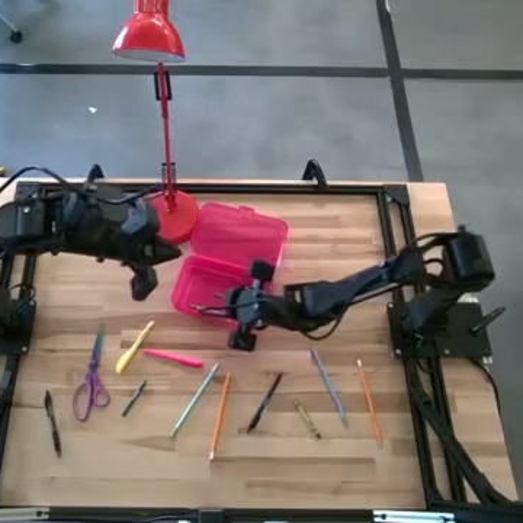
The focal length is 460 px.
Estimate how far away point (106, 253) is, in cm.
71.0
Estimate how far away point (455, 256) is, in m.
0.692
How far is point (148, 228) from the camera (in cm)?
68.9
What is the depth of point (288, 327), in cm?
85.6
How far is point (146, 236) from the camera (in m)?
0.702
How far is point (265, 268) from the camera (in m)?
0.950
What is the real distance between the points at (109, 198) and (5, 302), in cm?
42.8
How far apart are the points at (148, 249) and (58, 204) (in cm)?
15.6
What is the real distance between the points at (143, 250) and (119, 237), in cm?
4.7
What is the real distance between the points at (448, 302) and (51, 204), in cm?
68.2
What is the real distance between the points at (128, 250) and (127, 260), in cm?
3.0
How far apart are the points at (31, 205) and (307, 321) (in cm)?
48.9
